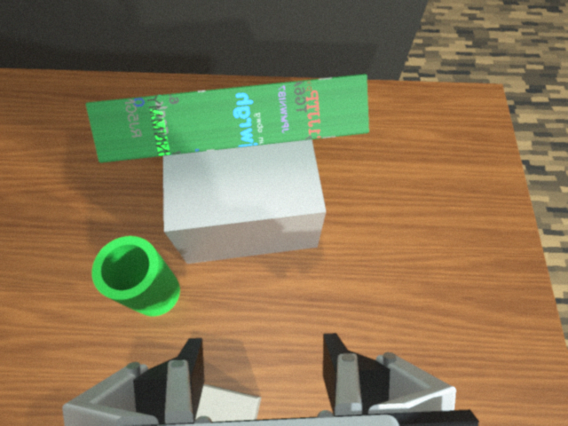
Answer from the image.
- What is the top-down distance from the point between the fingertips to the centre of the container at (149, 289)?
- Approx. 3.1 inches.
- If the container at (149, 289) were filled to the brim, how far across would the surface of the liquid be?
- Approx. 0.9 inches.
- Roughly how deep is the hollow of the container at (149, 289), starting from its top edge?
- Approx. 1.9 inches.
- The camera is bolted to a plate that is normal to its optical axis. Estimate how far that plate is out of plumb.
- Approx. 66 deg.
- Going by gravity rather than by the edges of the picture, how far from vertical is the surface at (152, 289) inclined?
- Approx. 0 deg.
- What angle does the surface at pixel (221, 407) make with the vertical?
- Approx. 90 deg.
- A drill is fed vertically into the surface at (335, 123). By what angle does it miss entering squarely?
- Approx. 40 deg.
